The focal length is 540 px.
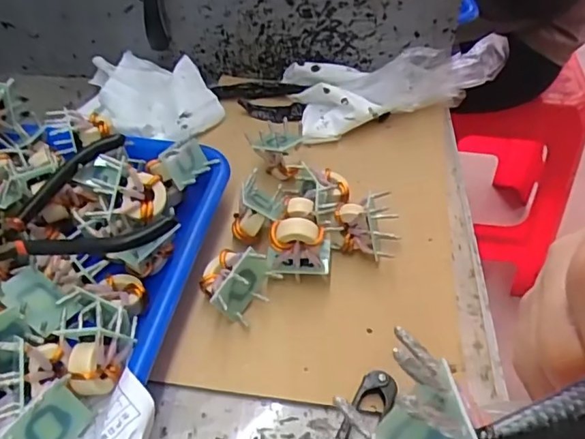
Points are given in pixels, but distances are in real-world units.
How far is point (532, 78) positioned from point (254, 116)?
569mm

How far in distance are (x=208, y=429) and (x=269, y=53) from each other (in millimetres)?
322

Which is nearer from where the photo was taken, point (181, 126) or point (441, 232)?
point (441, 232)

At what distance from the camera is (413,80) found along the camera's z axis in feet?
1.40

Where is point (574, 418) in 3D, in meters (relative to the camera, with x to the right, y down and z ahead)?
(0.047, 0.033, 0.089)

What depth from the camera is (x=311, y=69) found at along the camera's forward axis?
1.501 ft

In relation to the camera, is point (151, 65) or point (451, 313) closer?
point (451, 313)

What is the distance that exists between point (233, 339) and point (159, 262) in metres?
0.07

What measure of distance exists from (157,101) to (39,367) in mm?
247

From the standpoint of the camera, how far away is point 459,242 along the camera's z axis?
36.7 cm

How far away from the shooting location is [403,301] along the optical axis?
330mm

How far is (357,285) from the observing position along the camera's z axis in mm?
339

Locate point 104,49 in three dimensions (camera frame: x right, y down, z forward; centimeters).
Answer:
(-17.0, -15.4, 48.6)

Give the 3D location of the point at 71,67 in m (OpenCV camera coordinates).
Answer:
(-0.206, -0.142, 0.503)

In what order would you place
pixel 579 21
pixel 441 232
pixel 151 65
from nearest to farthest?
pixel 441 232, pixel 151 65, pixel 579 21

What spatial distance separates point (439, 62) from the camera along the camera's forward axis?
42.8cm

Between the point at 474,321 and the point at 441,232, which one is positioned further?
the point at 441,232

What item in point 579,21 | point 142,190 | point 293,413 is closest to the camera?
point 293,413

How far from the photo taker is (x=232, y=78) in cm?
48.8

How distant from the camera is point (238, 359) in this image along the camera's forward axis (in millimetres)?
301

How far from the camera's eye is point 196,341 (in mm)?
311

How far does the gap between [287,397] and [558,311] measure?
18.8 cm

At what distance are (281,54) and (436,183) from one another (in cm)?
17.9
